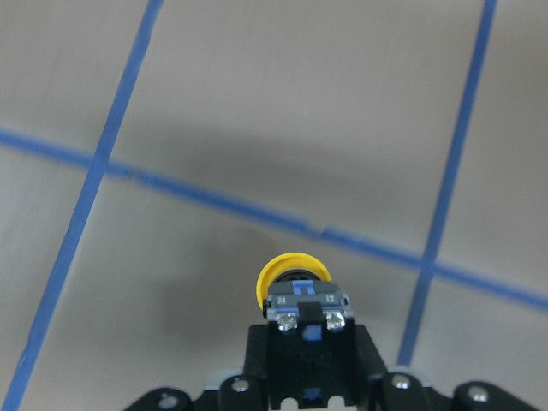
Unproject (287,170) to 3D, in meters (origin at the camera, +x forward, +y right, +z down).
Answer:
(0.286, 0.008, -0.026)

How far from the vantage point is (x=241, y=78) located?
29.2cm

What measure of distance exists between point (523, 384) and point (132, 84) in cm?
35.0

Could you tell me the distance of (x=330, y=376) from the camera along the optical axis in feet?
0.434

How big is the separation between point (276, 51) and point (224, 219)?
131 mm

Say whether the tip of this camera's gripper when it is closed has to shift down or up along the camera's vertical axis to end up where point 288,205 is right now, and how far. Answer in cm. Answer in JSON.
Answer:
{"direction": "up", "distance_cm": 5.8}

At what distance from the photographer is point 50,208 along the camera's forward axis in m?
0.268

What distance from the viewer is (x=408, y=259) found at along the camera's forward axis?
284mm

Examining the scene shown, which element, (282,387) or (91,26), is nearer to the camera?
(282,387)

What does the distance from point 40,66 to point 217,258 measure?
7.29 inches

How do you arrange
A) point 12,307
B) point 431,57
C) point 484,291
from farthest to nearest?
point 431,57
point 484,291
point 12,307

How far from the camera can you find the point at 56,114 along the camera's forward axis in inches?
10.91

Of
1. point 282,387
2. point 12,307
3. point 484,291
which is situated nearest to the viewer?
point 282,387

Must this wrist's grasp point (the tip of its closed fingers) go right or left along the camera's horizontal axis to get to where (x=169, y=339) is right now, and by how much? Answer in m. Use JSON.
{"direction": "left", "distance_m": 0.084}

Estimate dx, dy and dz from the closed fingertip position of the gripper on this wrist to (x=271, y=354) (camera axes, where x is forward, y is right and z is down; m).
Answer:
(-0.028, -0.014, -0.008)

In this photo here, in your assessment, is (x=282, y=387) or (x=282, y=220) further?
(x=282, y=220)

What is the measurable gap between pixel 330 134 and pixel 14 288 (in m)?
0.239

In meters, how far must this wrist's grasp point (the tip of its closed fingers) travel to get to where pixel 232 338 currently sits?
0.119

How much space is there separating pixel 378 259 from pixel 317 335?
161 mm

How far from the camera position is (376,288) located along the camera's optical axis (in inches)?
11.02

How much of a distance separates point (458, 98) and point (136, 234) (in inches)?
10.17

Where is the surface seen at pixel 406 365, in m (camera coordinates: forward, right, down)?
(0.274, 0.090, 0.109)

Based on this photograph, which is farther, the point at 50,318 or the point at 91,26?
the point at 91,26

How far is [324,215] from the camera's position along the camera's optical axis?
28.4 cm

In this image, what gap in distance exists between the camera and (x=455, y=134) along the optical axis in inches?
11.84

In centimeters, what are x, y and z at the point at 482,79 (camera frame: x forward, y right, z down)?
(30.8, 16.0, -9.9)

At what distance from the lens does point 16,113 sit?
0.275 metres
